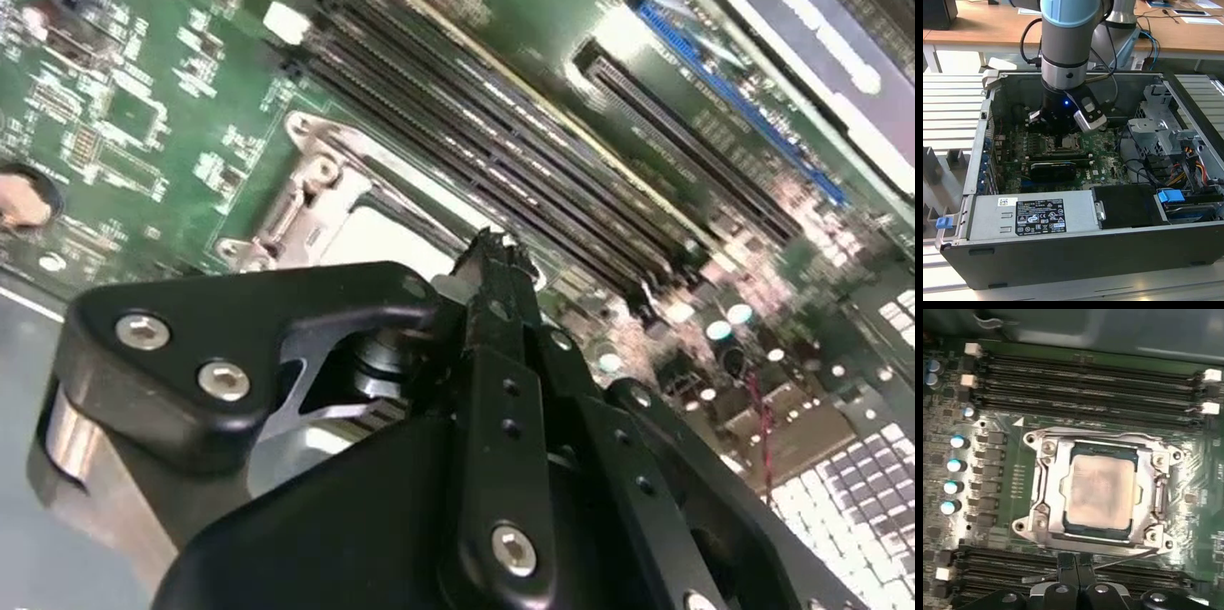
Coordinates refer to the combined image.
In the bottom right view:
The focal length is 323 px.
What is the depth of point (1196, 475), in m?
0.205
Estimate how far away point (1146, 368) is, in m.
0.209
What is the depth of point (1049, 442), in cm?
20.0
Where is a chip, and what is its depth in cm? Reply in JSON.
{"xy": [1099, 488], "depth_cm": 19.6}
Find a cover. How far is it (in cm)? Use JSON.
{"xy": [1154, 488], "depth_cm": 19.8}
